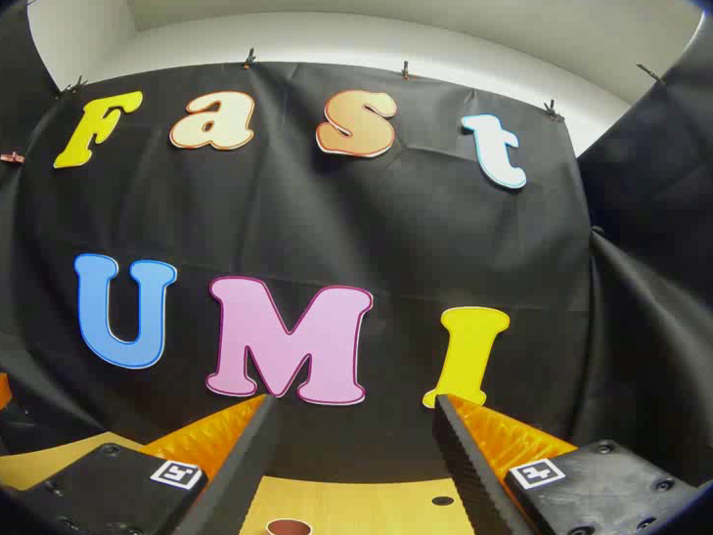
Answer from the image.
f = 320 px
Please tell me the depth of point [292, 410] as seen from the camera. In cm, please. Leave out the unit. Answer: 62.7
Depth of point [311, 75] from the viewer in cm? Leave out the unit. Answer: 83.6
What's the z-distance of point [564, 394] from the camera in cm? Leave out the unit. Answer: 70.4
How far into the scene is point [434, 259], counting from the camera in cm? Leave out the unit. Answer: 71.7
What's the camera depth reading for point [351, 416] in cm? Leave out the unit. Answer: 63.8
I want to know how far point [267, 312] is from the camera. In cm, please. Leave out the unit. Answer: 65.7
Depth to point [166, 205], please. In cm, please. Leave out the unit. Answer: 67.8
